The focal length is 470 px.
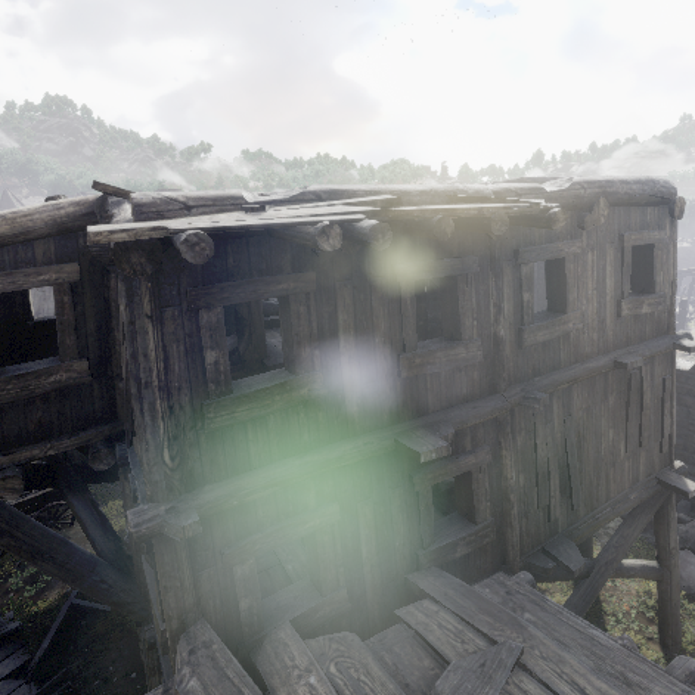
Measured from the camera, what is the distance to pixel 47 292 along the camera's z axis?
67.7 ft

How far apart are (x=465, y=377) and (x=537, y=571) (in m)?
3.43

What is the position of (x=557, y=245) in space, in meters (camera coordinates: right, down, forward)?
(3.15, -1.55, 6.77)

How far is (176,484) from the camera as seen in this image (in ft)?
16.0

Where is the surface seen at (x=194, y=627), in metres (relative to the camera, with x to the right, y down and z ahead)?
(-1.51, 2.78, 5.09)

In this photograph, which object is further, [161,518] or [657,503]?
[657,503]

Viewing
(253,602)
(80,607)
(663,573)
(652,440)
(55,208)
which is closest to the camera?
(253,602)

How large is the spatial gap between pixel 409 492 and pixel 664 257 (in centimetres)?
637

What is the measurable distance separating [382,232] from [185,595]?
4101 mm

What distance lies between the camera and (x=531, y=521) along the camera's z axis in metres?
7.53

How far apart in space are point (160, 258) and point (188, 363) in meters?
1.05

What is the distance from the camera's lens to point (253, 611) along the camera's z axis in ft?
18.0

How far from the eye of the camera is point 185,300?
470 centimetres

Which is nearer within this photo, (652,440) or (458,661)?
(458,661)

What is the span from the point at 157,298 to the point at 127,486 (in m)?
3.53

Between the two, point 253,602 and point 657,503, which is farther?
point 657,503

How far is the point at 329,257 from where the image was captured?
5.16 metres

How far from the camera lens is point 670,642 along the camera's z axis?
10.3 m

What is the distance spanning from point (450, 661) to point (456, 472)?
2324 millimetres

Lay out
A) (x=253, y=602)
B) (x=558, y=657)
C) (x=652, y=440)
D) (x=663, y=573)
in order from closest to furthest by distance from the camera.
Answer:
(x=558, y=657) < (x=253, y=602) < (x=652, y=440) < (x=663, y=573)

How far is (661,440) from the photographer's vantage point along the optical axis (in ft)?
29.8

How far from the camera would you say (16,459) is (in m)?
6.13

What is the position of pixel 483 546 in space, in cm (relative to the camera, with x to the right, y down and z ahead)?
(205, 293, 714)
